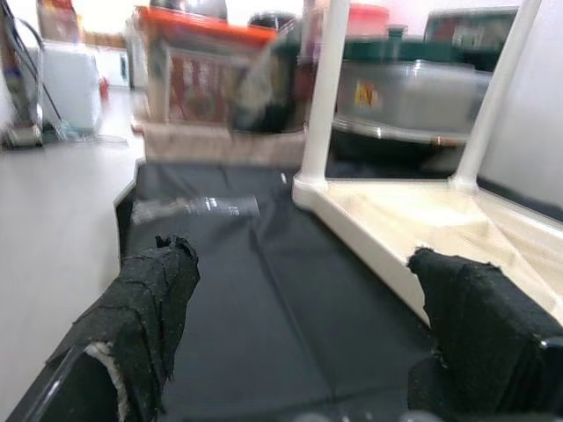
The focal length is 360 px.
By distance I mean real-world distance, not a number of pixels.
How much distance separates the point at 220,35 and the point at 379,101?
1.540 ft

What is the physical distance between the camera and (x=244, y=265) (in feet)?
1.333

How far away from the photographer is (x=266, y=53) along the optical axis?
3.310 feet

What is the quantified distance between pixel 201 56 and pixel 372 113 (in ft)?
1.602

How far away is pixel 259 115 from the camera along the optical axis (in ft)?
3.498

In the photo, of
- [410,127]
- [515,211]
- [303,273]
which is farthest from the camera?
[410,127]

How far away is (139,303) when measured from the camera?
0.226ft

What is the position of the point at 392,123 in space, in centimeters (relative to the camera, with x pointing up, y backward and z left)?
(20.1, -81.9, -24.7)

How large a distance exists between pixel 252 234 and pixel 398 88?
52.7 cm

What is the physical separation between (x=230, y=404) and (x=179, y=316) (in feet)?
0.625

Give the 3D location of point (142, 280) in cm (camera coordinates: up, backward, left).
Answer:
(-1.5, -7.5, 3.0)

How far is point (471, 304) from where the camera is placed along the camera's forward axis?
0.254 feet

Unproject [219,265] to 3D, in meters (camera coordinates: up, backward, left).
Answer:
(-0.061, -0.400, 0.073)

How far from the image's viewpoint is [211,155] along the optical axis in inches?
41.58

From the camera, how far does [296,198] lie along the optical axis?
23.30 inches

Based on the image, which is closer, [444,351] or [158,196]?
[444,351]

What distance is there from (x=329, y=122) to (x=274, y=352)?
0.382m

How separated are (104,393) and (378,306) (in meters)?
0.342

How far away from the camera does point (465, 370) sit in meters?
0.078

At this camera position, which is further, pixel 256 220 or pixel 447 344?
pixel 256 220

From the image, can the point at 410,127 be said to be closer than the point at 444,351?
No

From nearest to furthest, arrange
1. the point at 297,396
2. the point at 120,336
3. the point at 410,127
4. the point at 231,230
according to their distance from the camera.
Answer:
the point at 120,336 → the point at 297,396 → the point at 231,230 → the point at 410,127

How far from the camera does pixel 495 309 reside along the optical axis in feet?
0.232
